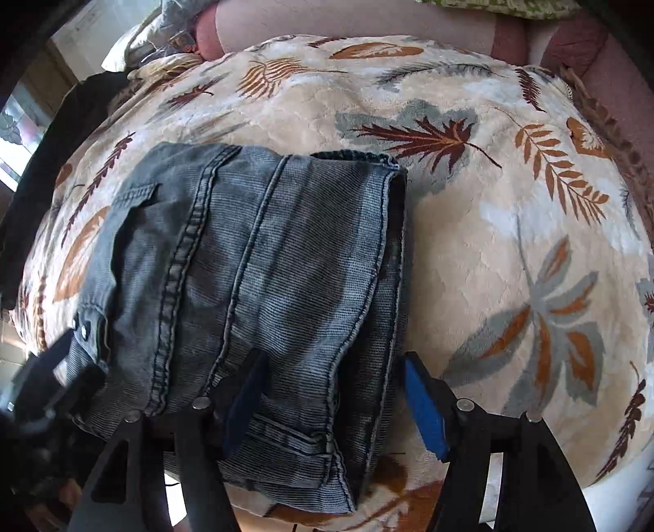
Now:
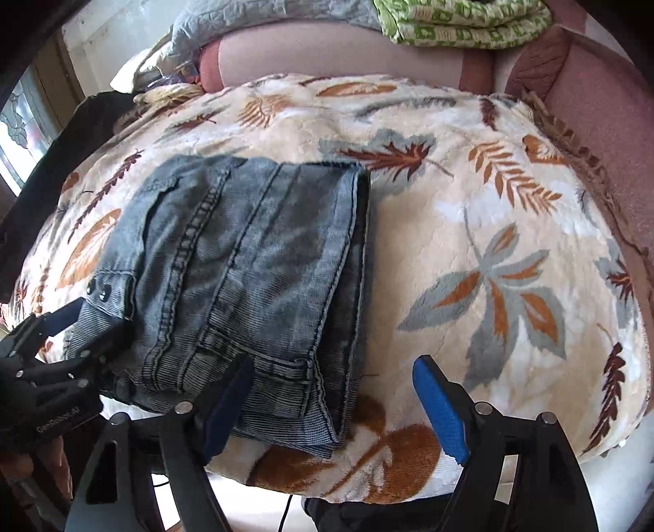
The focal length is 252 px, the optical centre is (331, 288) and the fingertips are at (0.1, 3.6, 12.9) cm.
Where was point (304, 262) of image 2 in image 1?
[319, 311]
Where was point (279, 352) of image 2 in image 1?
[294, 423]
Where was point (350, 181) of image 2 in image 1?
[379, 188]
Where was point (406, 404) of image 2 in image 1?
[427, 467]
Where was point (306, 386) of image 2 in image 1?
[326, 459]
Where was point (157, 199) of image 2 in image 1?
[128, 218]
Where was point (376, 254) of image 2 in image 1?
[413, 286]
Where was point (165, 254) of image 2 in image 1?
[147, 299]
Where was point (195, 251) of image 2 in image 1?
[185, 295]
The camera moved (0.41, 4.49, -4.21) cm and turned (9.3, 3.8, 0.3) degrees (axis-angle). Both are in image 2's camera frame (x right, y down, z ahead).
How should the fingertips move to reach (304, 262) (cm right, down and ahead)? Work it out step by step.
Same point in image 1: (319, 311)
Lens distortion: small
Corrected for the turn = (319, 311) rotated by (-9.3, -3.8, -0.3) degrees = (302, 354)
Disparity in y = 354 - 262 = 92 px
Pixels from centre = 354 - 288 = 66 px
Depth = (focal length * move down - pixels from centre * move ahead) / disparity = (252 * 4.49 - 66 * (-4.21)) / 92 = (1131.48 - (-277.86)) / 92 = 1409.34 / 92 = 15.3 cm
Right of the camera = (x - centre x) * depth / focal length = (304 - 331) * 15.3 / 252 = -1.6 cm
Down from the camera = (y - centre y) * depth / focal length = (262 - 288) * 15.3 / 252 = -1.6 cm
From the fingertips = (right, down, depth) - fingertips = (-1.6, -1.6, 15.3) - (0.1, 3.6, 12.9) = (-1.7, -5.2, 2.4) cm
Is that point where the fingertips would close? no
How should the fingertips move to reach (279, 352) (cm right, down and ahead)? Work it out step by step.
Same point in image 1: (294, 423)
Lens distortion: too large to triangulate
Estimated depth ~ 12.0 cm
Right of the camera ~ -2.5 cm
Down from the camera ~ 3.2 cm
From the fingertips = (right, down, depth) - fingertips = (-2.5, 3.2, 12.0) - (0.1, 3.6, 12.9) = (-2.6, -0.4, -0.9) cm
Is that point where the fingertips would close? maybe
